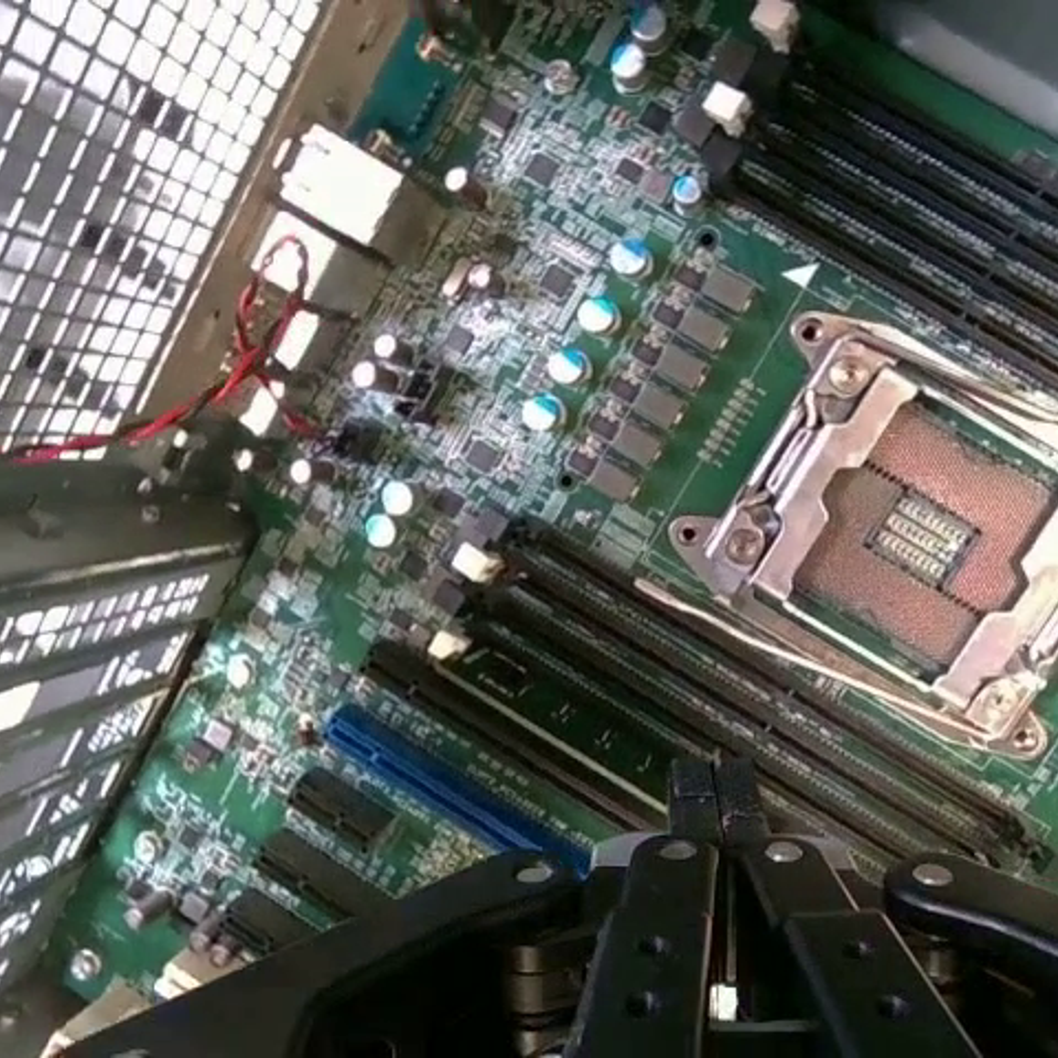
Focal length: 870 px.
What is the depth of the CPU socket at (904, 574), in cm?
19.9
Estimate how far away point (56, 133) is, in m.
0.13
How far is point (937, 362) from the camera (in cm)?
19.4
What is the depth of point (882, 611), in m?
0.20
